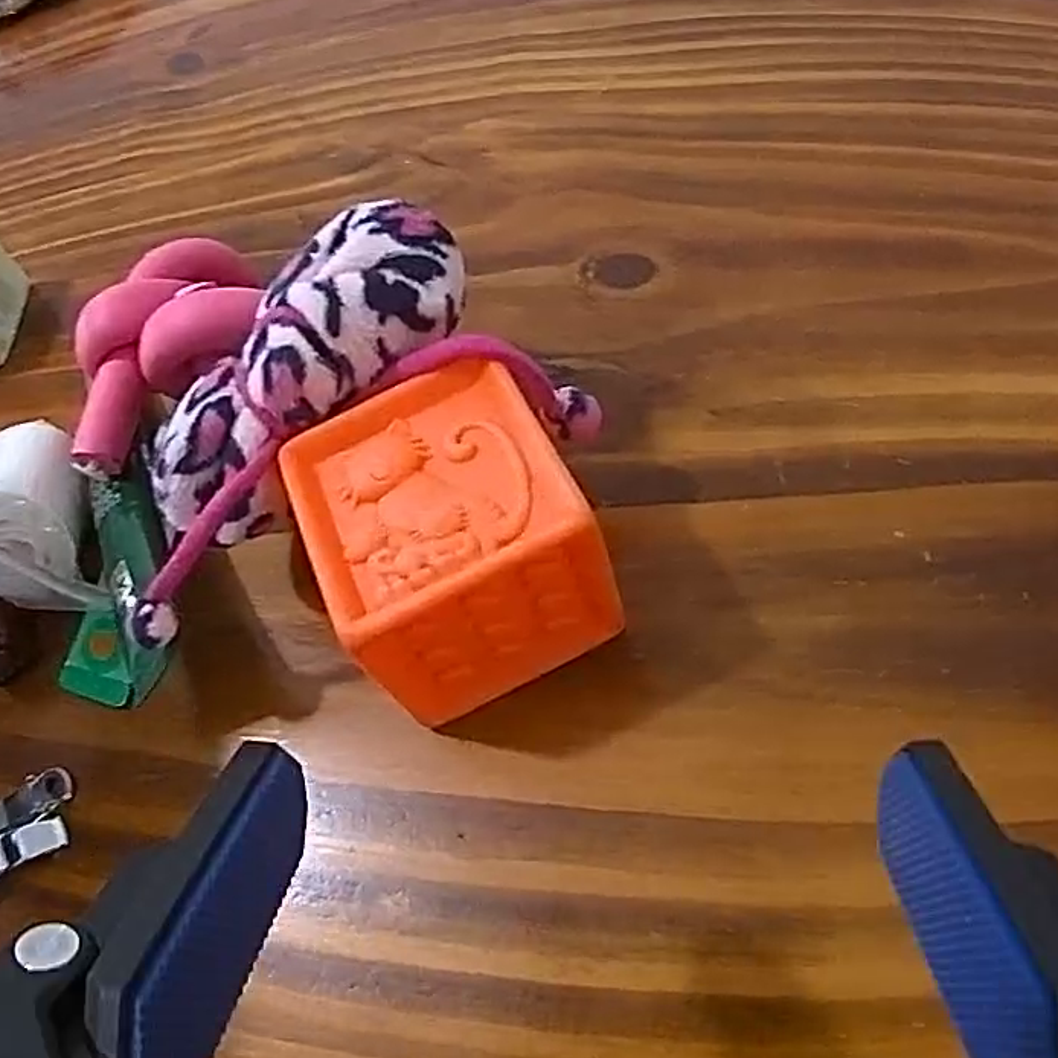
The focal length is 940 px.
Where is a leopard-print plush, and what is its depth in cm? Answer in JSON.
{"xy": [336, 323], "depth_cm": 18.8}
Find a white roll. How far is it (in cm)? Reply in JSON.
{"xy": [23, 491], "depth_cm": 21.6}
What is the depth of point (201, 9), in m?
0.416
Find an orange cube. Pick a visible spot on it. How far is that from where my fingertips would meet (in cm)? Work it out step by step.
Where the fingertips would meet: pixel (597, 767), depth ≈ 12.9 cm
Orange cube: pixel (458, 537), depth ≈ 17.4 cm
Forward = object depth - fingertip depth = 17.4 - 12.9 = 4.5 cm
Right of the fingertips ≈ -2.6 cm
Down from the fingertips ≈ -3.1 cm
Distance = sqrt(forward^2 + right^2 + down^2) = sqrt(4.5^2 + (-2.6)^2 + (-3.1)^2) = 6.1 cm
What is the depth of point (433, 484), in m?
0.181
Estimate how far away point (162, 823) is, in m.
0.208
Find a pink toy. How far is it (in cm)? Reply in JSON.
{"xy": [153, 339], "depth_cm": 21.7}
